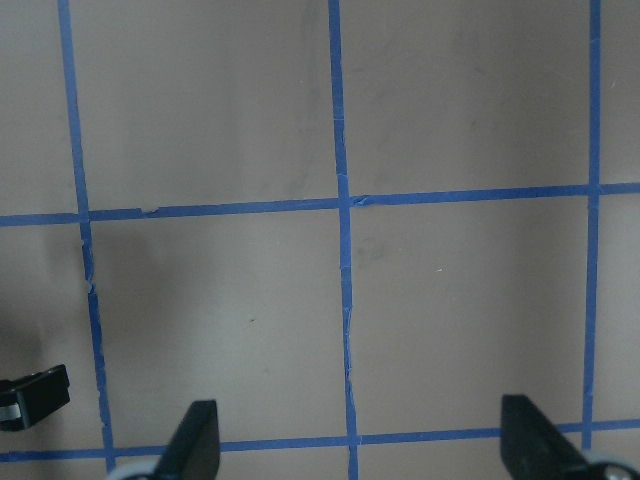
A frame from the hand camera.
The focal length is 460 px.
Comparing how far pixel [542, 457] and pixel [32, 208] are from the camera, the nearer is pixel [542, 457].
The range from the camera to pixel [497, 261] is 44.4 centimeters.
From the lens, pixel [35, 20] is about 41.2 centimeters away.
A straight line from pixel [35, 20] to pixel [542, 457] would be 49.7 centimeters long.
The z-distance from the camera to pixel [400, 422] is 46.4 centimeters.
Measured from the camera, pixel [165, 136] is 42.7 centimeters away.
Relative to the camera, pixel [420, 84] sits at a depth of 42.3 centimeters.
